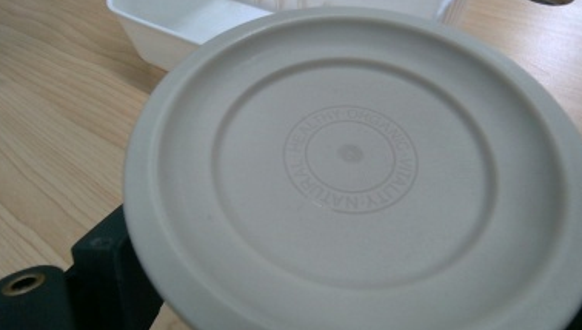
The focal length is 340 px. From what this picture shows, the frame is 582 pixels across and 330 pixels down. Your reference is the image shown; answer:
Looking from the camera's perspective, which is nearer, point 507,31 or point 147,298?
point 147,298

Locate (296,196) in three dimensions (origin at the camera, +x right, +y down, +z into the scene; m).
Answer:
(0.001, 0.007, 0.076)

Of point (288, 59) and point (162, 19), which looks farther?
point (162, 19)

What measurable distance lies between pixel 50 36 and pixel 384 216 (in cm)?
36.2

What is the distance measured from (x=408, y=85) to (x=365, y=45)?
0.018m

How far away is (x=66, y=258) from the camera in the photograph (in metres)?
0.176

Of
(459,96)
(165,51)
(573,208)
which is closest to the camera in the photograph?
(573,208)

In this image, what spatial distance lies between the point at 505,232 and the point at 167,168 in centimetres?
7.3

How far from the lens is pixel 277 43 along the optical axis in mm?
96

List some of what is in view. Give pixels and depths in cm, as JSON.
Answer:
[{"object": "round grey lid", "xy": [362, 187], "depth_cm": 7.8}]

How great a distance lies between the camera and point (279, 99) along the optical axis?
0.090 meters

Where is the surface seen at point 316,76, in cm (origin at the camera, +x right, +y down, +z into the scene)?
(0.7, -2.5, 9.4)

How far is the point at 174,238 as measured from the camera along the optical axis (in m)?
0.063

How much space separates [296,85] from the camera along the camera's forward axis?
9.3 cm

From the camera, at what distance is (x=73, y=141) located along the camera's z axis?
228mm

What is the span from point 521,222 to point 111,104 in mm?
261

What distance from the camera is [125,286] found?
0.068 meters

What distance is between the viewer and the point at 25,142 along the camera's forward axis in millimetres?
230
